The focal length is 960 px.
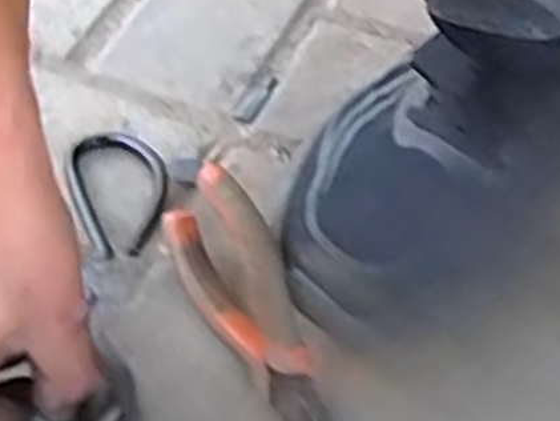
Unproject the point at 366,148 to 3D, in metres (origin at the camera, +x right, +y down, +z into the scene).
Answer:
(0.037, -0.027, 0.418)

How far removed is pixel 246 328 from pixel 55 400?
87 millimetres

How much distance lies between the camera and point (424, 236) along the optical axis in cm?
38.7

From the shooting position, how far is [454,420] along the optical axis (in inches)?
15.70

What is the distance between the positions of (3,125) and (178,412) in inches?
5.94

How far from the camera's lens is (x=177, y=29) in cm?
52.8

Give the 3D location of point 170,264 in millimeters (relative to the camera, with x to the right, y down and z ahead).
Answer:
(-50, 25, 438)

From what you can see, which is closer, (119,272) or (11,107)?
(11,107)

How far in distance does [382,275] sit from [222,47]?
195 mm

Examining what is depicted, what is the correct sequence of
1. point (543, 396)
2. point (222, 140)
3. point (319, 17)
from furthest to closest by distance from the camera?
1. point (319, 17)
2. point (222, 140)
3. point (543, 396)

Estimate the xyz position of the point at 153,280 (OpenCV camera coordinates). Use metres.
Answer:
(-0.058, 0.032, 0.435)

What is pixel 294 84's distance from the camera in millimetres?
506

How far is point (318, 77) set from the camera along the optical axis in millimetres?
508

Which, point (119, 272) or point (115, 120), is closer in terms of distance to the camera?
point (119, 272)

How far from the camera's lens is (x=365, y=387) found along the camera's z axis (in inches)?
15.96

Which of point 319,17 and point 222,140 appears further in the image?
point 319,17

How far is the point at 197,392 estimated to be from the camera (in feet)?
1.33

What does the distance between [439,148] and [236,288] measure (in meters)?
0.11

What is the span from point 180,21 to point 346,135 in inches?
6.02

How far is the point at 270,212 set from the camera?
0.44 m

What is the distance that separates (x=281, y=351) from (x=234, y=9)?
0.757 ft

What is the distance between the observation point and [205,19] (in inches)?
21.03

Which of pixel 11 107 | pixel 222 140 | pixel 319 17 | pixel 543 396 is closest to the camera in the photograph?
pixel 11 107
